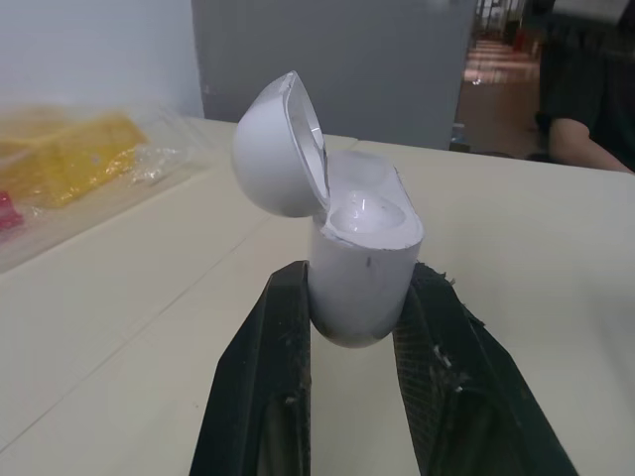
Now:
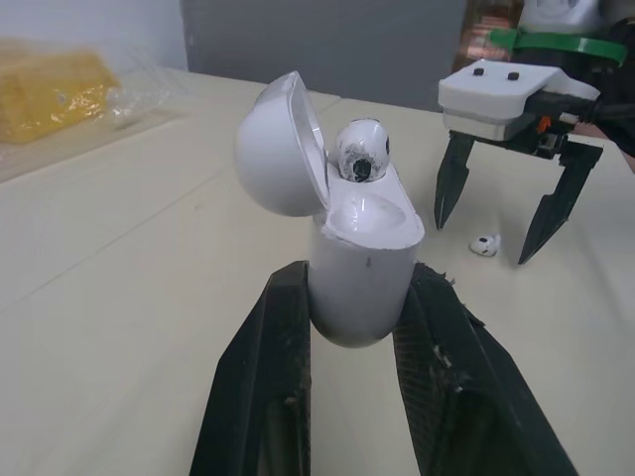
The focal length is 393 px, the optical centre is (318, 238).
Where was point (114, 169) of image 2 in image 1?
[152, 229]
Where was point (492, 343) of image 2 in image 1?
on the gripper
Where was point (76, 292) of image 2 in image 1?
[136, 364]
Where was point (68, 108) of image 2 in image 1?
[104, 171]
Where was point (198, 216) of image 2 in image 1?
[241, 276]
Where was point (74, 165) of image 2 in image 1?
[113, 226]
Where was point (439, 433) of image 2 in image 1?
on the gripper
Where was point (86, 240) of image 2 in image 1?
[137, 307]
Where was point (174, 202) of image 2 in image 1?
[214, 262]
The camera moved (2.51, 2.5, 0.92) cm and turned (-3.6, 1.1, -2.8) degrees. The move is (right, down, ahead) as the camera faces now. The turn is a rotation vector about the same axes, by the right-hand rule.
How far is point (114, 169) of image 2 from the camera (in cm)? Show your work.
In image 1: (152, 229)
Lens distortion: small
Corrected for the turn = (152, 229) rotated by (3.6, -1.1, 2.8) degrees = (144, 196)
Parallax in x = 144 - 114 = 30 px
Pixels from centre = 144 - 318 = -174 px
Depth = (focal length * move right - pixels from centre * move ahead) / parallax = (393 * 2.51 - (-174) * 0.92) / 30 = (986.43 - (-160.08)) / 30 = 1146.51 / 30 = 38.2 cm
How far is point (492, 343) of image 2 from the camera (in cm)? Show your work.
In image 1: it moves with the camera, so can't triangulate
Depth: about 6.6 cm
